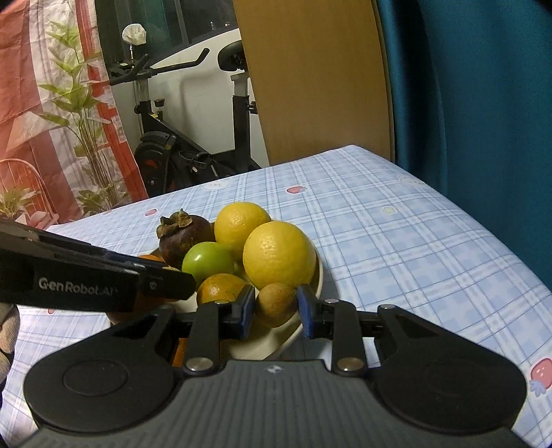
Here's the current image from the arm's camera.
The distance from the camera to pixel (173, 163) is 1.190 metres.
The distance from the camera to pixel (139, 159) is 1.258 metres.
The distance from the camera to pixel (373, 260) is 0.225 metres.
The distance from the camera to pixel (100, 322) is 0.223 metres.
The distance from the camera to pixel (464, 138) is 0.261 metres.
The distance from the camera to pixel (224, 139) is 1.330 metres.
